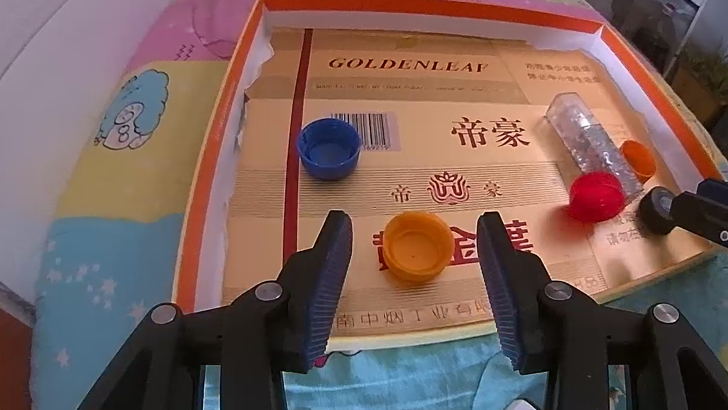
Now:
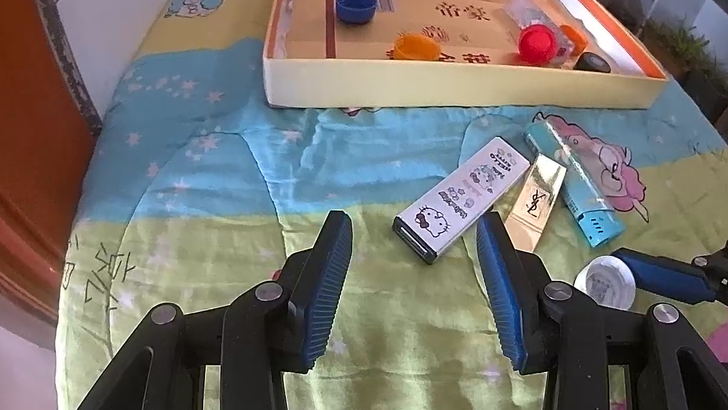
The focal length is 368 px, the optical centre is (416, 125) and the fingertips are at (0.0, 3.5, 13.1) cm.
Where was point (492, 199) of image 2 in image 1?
out of view
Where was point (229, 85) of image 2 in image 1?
[150, 295]
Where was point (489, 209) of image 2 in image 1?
out of view
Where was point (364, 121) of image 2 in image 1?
[335, 378]
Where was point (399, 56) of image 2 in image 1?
[391, 263]
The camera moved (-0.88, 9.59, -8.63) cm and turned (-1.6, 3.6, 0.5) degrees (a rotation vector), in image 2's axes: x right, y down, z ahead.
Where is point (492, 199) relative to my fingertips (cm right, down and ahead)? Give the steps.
In image 1: out of view, so can't triangulate
Depth by eye ≈ 16.8 cm
Right of the camera ≈ 3.6 cm
Down from the camera ≈ 3.5 cm
Offset = (right, down, depth) - fingertips = (3.6, 3.5, 16.8) - (0.0, 3.5, 13.1) = (3.6, 0.0, 3.7) cm
If I closed now, would that point be between the fingertips? no
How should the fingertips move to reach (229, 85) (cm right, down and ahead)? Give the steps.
In image 1: (150, 295)
Lens distortion: too large to triangulate
Depth by eye ≈ 19.8 cm
Right of the camera ≈ -11.1 cm
Down from the camera ≈ -2.4 cm
Offset = (right, down, depth) - fingertips = (-11.1, -2.4, 19.8) - (0.0, 3.5, 13.1) = (-11.1, -5.9, 6.7) cm
If I closed now, would that point be between the fingertips? no
